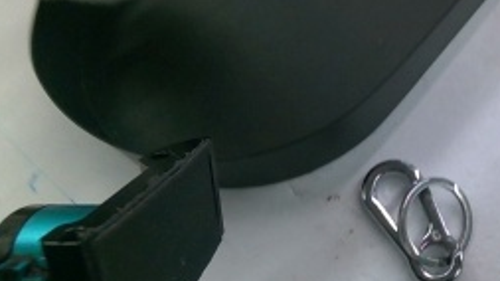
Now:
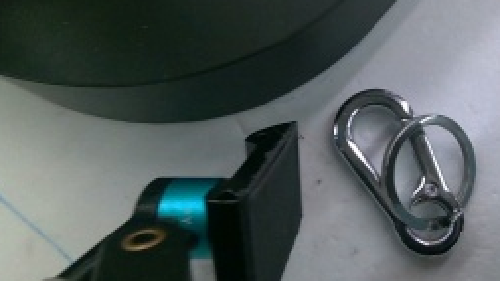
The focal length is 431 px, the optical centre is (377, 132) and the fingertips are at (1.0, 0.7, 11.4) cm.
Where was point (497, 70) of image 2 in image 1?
[487, 143]
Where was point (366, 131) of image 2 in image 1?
[387, 192]
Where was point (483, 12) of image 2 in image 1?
[475, 99]
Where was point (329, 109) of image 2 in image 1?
[358, 175]
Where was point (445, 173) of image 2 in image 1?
[448, 223]
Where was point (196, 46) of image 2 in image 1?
[260, 131]
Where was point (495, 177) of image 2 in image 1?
[488, 225]
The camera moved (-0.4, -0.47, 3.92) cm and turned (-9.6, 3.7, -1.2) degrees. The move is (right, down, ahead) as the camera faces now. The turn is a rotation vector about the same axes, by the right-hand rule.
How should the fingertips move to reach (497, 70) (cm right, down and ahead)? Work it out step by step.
Match in image 1: (487, 143)
Lens distortion: small
Corrected for the turn = (487, 143) rotated by (9.6, -3.7, 1.2) degrees = (459, 73)
Shift in x = 459 - 497 = -38 px
Pixels from centre = 459 - 377 = 82 px
Depth = (focal length * move right - pixels from centre * move ahead) / shift = (431 * (-0.4) - 82 * 3.92) / (-38) = (-172.4 - 321.44) / (-38) = -493.84 / (-38) = 13.0 cm
Right of the camera = (x - centre x) * depth / focal length = (497 - 377) * 13.0 / 431 = 3.6 cm
Down from the camera = (y - centre y) * depth / focal length = (70 - 132) * 13.0 / 431 = -1.9 cm
From the fingertips = (right, down, depth) - fingertips = (3.6, -1.9, 13.0) - (1.0, 0.7, 11.4) = (2.6, -2.6, 1.6) cm
Between the fingers? no
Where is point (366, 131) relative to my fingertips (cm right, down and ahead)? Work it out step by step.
Match in image 1: (387, 192)
Lens distortion: small
Corrected for the turn = (387, 192) rotated by (9.6, -3.7, 1.2) degrees = (359, 119)
Shift in y = 119 - 131 = -12 px
Pixels from centre = 119 - 132 = -13 px
Depth = (focal length * move down - pixels from centre * move ahead) / shift = (431 * (-0.47) - (-13) * 3.92) / (-12) = (-202.57 - (-50.96)) / (-12) = -151.61 / (-12) = 12.6 cm
Right of the camera = (x - centre x) * depth / focal length = (366 - 377) * 12.6 / 431 = -0.3 cm
Down from the camera = (y - centre y) * depth / focal length = (131 - 132) * 12.6 / 431 = 0.0 cm
From the fingertips = (right, down, depth) - fingertips = (-0.3, 0.0, 12.6) - (1.0, 0.7, 11.4) = (-1.3, -0.7, 1.2) cm
Between the fingers? no
